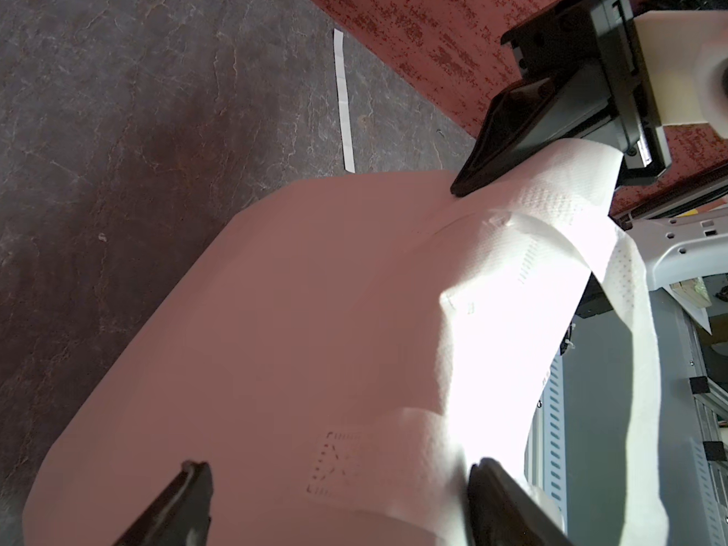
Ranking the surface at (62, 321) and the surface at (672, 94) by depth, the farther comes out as the surface at (62, 321).
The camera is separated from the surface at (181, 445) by 5.8 inches.
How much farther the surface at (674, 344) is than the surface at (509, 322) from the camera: 26.1 inches.
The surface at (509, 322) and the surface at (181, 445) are 5.3 inches apart.
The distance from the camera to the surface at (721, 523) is 25.1 inches.
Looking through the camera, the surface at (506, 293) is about 4.8 inches away.
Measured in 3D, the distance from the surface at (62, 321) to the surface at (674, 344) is 39.0 inches.
